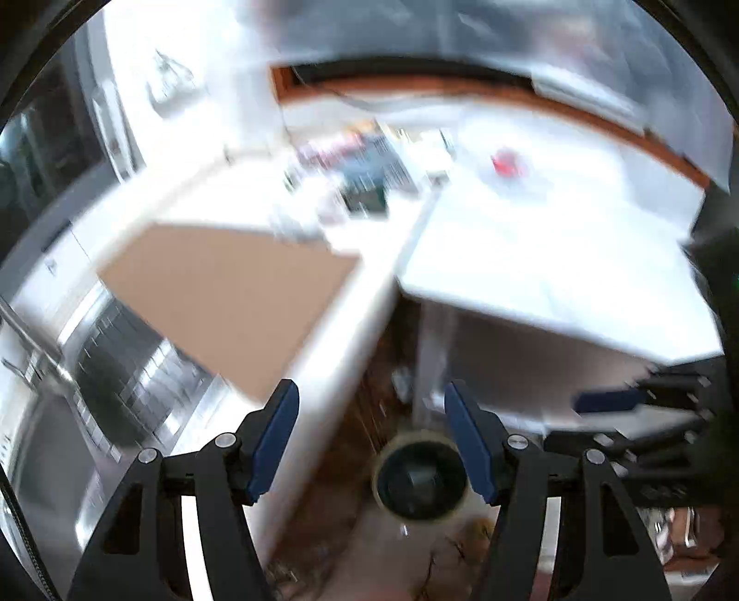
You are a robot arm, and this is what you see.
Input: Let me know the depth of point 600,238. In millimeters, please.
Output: 281
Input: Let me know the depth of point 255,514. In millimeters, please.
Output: 141
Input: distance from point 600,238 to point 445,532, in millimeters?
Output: 851
